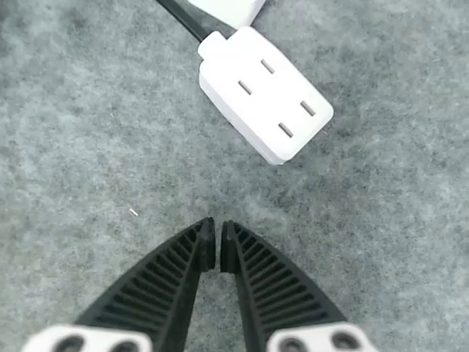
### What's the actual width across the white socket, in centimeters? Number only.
3.4

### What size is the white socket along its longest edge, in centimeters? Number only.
5.8

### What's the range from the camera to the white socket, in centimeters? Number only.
12.6

